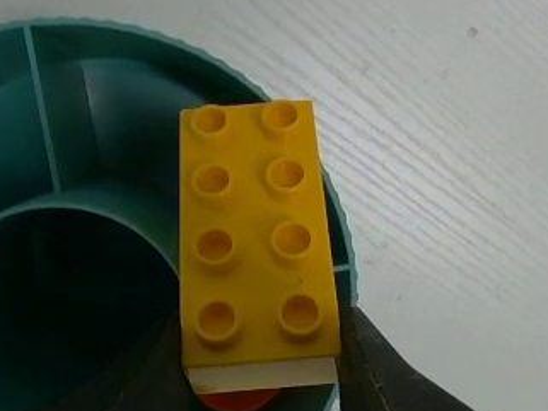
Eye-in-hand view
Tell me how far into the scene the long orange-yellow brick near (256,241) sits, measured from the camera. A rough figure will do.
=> 14 cm.
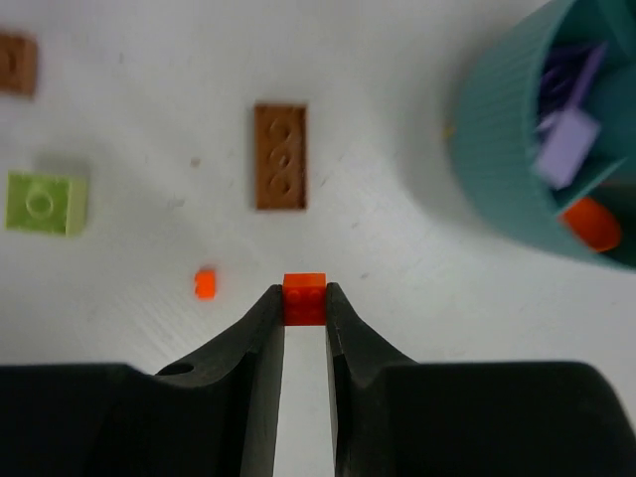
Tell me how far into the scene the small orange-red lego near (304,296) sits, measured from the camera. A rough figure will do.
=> 14 cm.
